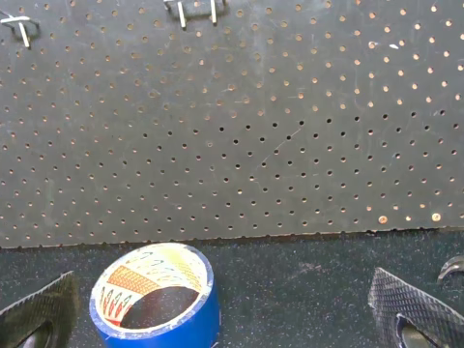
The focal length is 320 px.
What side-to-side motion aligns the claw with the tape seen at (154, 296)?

6.6 centimeters left.

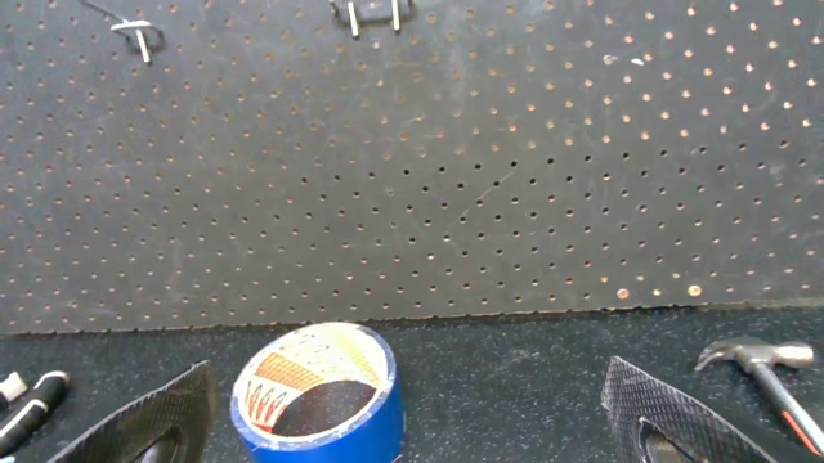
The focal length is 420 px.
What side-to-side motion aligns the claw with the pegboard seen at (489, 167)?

5.3 centimeters right.

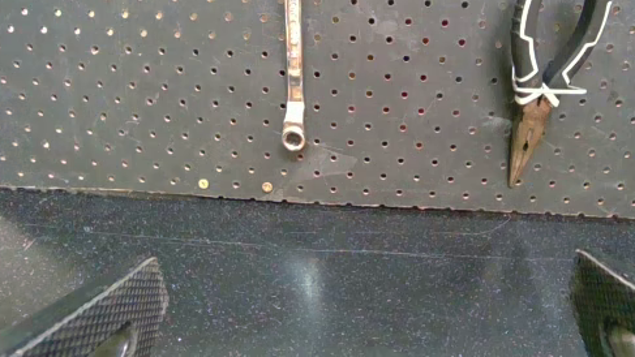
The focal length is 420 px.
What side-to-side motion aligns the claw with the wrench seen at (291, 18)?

6.1 centimeters left.

